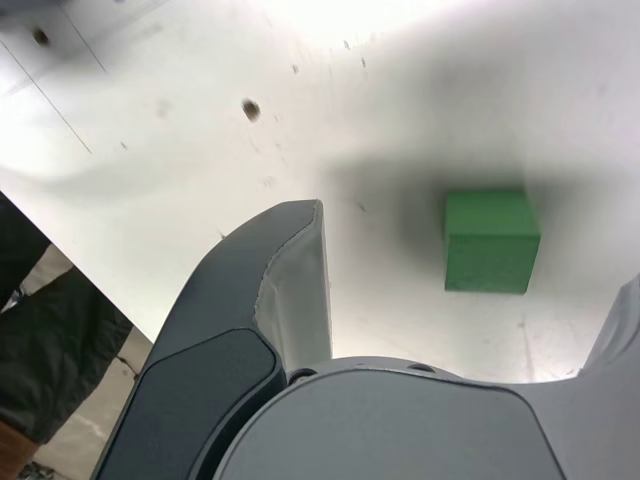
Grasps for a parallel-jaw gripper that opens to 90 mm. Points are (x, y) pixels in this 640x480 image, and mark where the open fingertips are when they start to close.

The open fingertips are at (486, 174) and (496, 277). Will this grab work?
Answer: Yes

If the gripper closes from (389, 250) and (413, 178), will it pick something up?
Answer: No

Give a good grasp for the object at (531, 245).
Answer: [[423, 227], [546, 233]]

